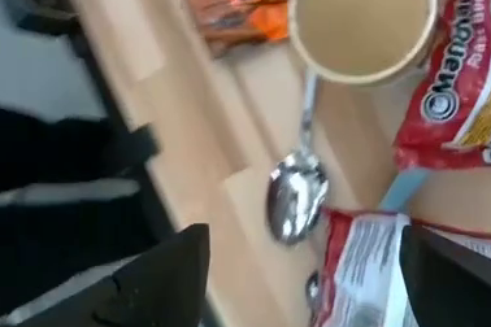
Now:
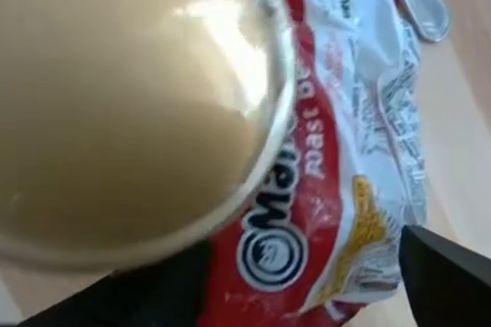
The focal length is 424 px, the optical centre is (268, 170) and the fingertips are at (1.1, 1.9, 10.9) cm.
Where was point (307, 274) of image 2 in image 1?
[456, 118]
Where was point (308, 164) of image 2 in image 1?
[470, 59]
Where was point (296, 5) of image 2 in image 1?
out of view
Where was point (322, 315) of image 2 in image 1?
[478, 156]
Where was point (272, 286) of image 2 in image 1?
[435, 120]
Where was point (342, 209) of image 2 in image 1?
[484, 85]
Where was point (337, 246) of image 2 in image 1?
[477, 106]
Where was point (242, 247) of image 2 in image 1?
[424, 99]
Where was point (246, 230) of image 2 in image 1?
[429, 91]
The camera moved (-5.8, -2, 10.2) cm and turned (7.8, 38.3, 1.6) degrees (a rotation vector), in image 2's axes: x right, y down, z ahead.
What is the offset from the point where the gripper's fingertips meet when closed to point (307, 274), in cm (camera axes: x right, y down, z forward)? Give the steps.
In image 1: (456, 118)
Lens distortion: small
With the camera's turn undone = (456, 118) rotated by (-7.8, -38.3, -1.6) degrees = (158, 178)
Shift in x = 158 - 307 = -149 px
Pixels from centre = 158 - 268 = -110 px
Depth = (focal length * move right - pixels from centre * move ahead) / shift = (424 * (-5.8) - (-110) * 10.2) / (-149) = (-2459.2 - (-1122)) / (-149) = -1337.2 / (-149) = 9.0 cm
Right of the camera = (x - centre x) * depth / focal length = (307 - 268) * 9.0 / 424 = 0.8 cm
Down from the camera = (y - centre y) * depth / focal length = (274 - 170) * 9.0 / 424 = 2.2 cm
From the fingertips = (right, down, depth) - fingertips = (0.8, 2.2, 9.0) - (1.1, 1.9, 10.9) = (-0.3, 0.3, -1.9) cm
Is that point where the fingertips would close? yes
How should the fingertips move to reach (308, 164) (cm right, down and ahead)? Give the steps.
In image 1: (470, 59)
Lens distortion: small
With the camera's turn undone = (470, 59) rotated by (-7.8, -38.3, -1.6) degrees = (168, 125)
Shift in x = 168 - 308 = -140 px
Pixels from centre = 168 - 268 = -100 px
Depth = (focal length * move right - pixels from centre * move ahead) / shift = (424 * (-5.8) - (-100) * 10.2) / (-140) = (-2459.2 - (-1020)) / (-140) = -1439.2 / (-140) = 10.3 cm
Right of the camera = (x - centre x) * depth / focal length = (308 - 268) * 10.3 / 424 = 1.0 cm
Down from the camera = (y - centre y) * depth / focal length = (164 - 170) * 10.3 / 424 = -0.1 cm
From the fingertips = (right, down, depth) - fingertips = (1.0, -0.1, 10.3) - (1.1, 1.9, 10.9) = (-0.1, -2.0, -0.6) cm
Is that point where the fingertips would close? no
